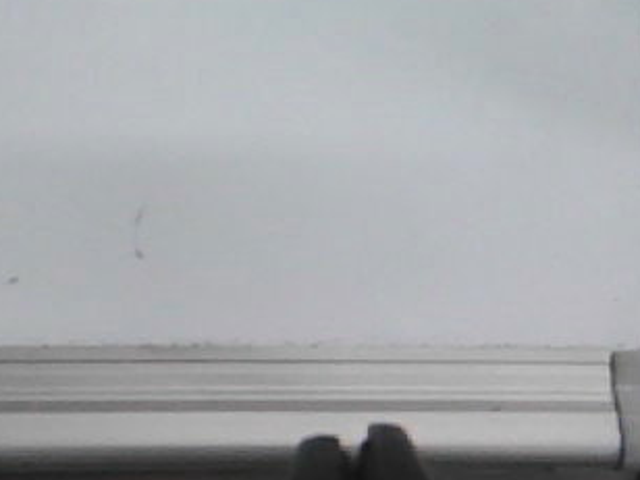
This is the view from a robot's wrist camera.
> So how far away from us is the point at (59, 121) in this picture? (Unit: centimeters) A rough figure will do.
20
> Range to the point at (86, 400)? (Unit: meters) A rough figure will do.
0.19
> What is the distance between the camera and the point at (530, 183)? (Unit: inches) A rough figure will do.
8
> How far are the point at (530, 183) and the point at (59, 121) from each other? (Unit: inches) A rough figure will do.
4
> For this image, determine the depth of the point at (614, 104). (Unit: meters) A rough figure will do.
0.21
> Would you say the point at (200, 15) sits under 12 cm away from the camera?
no
